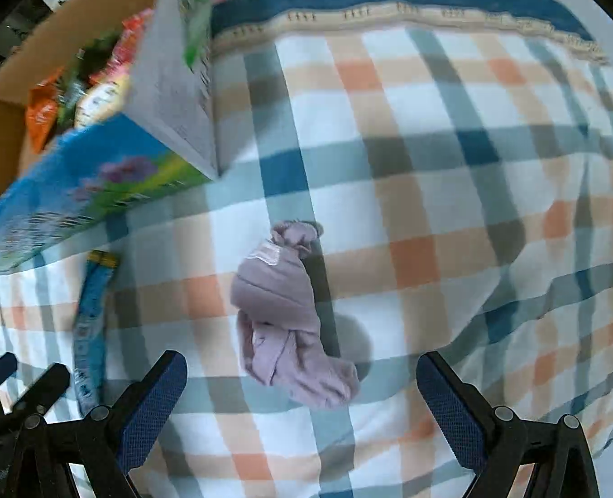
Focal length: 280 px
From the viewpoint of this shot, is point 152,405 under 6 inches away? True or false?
True.
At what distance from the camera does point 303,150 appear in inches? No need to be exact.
7
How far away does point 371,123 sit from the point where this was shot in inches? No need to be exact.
7
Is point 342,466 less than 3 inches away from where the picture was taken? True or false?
False.
